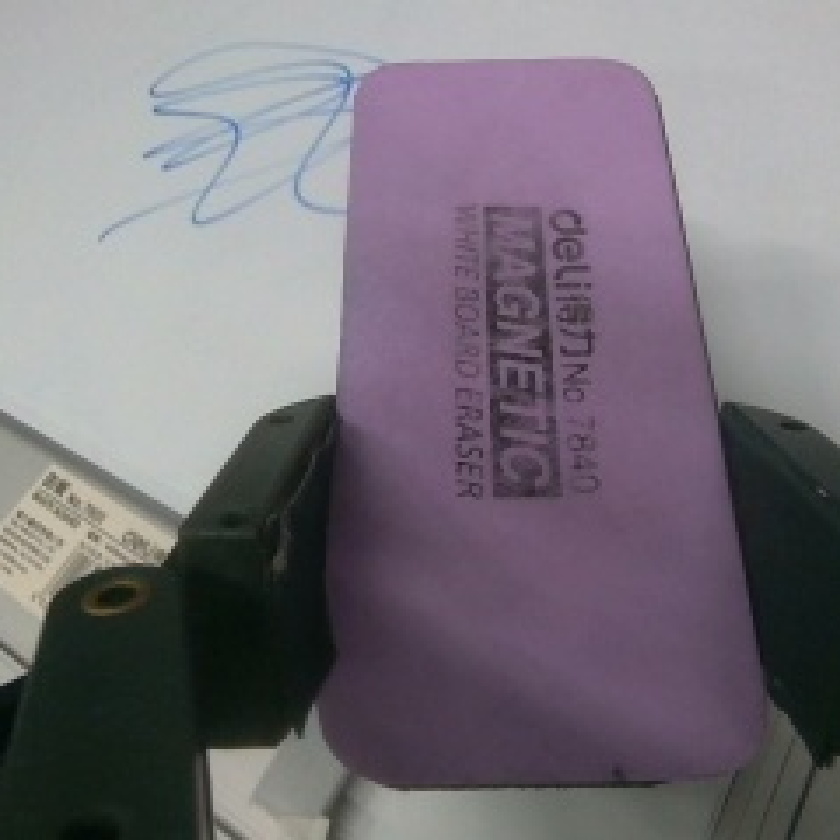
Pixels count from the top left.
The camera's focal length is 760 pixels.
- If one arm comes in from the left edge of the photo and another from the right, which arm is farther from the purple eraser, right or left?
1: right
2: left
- 2
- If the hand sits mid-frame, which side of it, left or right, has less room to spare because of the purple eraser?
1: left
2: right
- 2
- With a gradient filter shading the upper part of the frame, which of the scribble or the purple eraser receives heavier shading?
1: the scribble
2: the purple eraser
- 1
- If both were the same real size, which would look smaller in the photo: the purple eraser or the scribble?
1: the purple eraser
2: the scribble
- 2
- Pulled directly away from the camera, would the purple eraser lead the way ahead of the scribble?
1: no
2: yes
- 1
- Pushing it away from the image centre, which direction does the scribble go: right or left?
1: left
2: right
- 1
